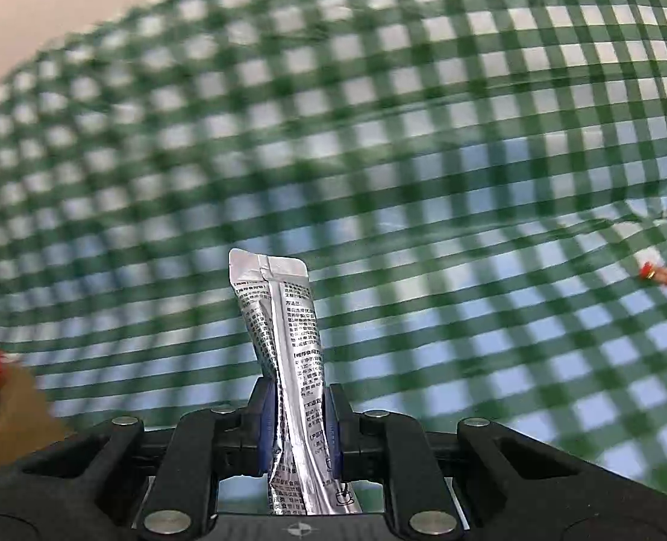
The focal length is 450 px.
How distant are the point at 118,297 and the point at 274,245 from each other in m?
0.242

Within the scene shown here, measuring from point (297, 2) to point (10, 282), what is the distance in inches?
23.79

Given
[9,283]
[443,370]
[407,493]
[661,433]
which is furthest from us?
[9,283]

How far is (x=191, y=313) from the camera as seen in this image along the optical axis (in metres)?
0.562

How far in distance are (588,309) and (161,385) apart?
1.539 feet

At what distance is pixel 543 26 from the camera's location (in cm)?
48.9

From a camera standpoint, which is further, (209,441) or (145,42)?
(145,42)

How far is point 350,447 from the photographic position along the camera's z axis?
0.091m

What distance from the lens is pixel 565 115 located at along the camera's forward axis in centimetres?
51.5

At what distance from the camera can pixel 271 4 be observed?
498 mm

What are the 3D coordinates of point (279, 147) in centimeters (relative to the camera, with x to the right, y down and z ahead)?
(-6.5, -15.2, 54.0)

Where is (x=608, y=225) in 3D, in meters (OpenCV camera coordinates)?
(0.364, -0.062, 0.513)

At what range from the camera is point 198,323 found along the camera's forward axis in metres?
0.552

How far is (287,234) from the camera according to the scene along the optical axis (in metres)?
0.572

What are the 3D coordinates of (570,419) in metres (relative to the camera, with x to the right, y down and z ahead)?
(0.193, 0.118, 0.314)

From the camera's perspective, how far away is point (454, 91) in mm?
520

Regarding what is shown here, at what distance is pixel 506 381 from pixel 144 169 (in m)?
0.495

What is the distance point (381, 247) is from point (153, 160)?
1.037 feet

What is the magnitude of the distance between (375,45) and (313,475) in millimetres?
524

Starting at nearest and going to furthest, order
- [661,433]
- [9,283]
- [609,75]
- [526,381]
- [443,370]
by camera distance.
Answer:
1. [661,433]
2. [526,381]
3. [443,370]
4. [609,75]
5. [9,283]

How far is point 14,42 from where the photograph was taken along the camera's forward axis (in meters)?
0.600

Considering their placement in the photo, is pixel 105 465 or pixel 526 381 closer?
pixel 105 465

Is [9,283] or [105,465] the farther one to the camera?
[9,283]
